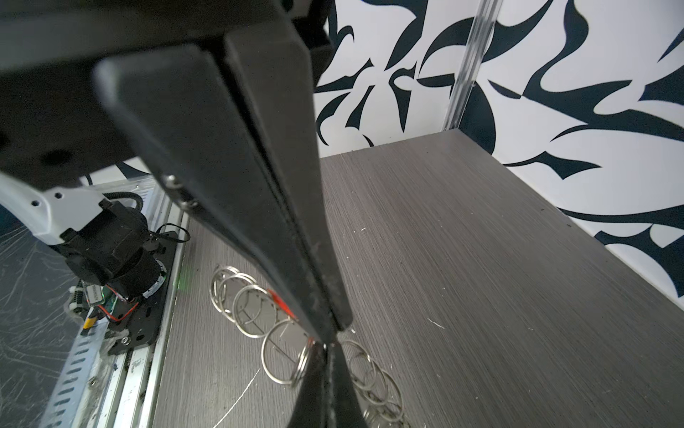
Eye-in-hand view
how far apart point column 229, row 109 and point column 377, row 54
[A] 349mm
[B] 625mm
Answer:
[B]
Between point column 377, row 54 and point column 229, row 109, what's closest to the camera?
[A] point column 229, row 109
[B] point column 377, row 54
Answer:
[A]
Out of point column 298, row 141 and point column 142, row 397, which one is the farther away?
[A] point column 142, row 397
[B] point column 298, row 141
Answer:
[A]
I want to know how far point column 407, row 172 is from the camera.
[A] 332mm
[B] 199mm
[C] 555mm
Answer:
[C]
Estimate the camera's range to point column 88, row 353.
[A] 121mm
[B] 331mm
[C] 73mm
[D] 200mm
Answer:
[B]
